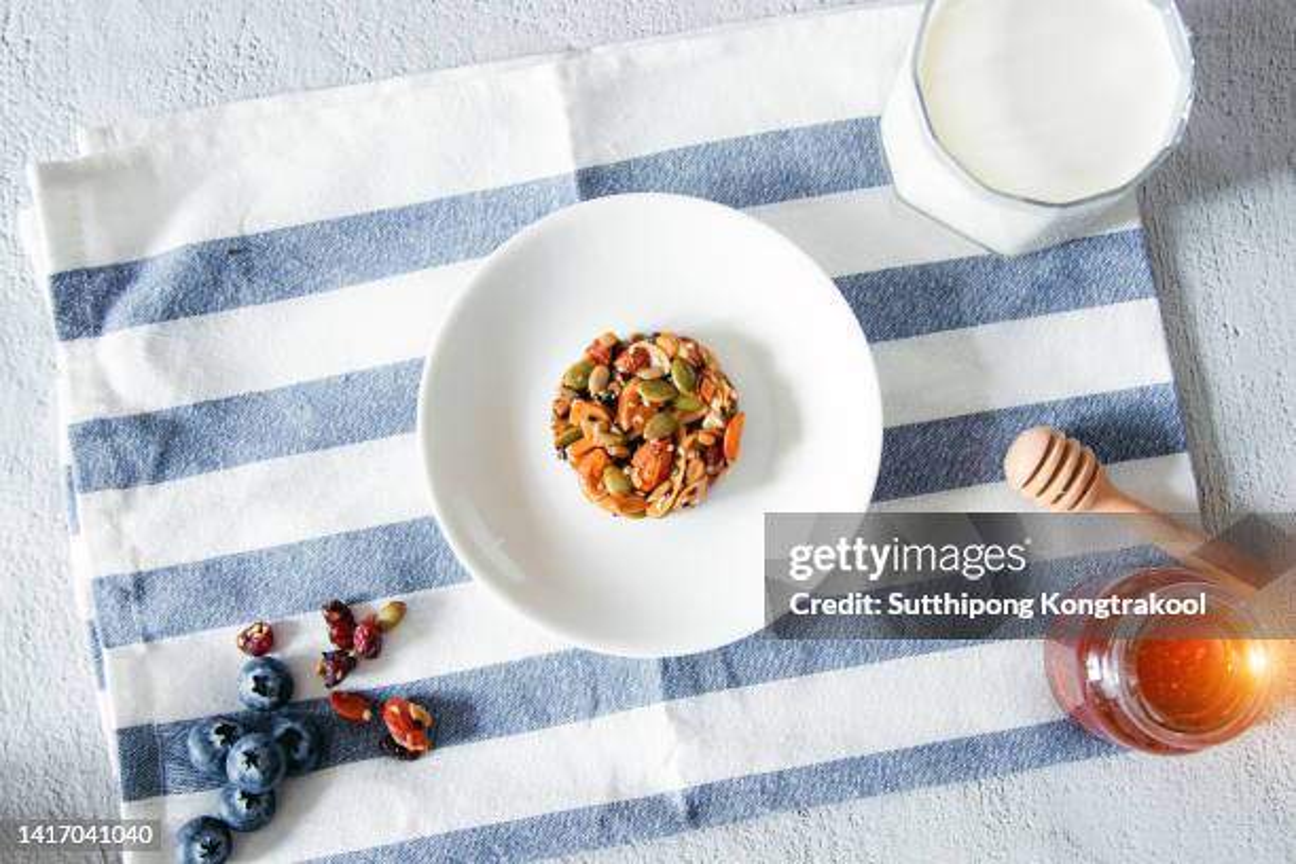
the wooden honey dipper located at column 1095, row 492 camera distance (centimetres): 60.0
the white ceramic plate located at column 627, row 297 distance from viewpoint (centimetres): 60.2
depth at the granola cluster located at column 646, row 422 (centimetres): 58.3
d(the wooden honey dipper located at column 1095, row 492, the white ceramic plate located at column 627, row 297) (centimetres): 15.3
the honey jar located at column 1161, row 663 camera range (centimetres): 58.4
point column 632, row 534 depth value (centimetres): 59.7
